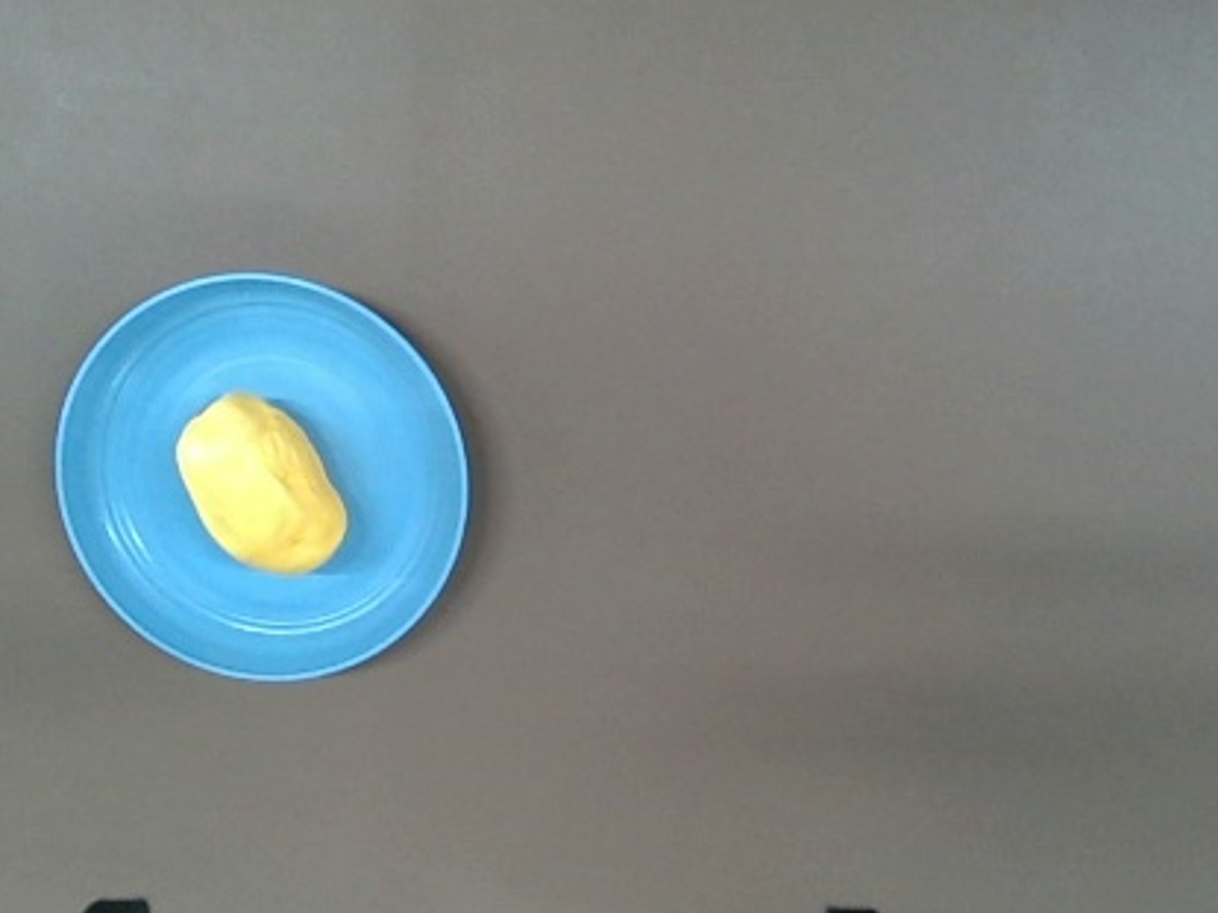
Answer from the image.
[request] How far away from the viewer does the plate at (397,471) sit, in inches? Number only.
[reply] 21.8
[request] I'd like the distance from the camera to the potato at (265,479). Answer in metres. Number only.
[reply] 0.514
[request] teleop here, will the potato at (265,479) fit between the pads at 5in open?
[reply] yes
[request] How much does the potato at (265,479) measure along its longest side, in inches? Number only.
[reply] 3.4
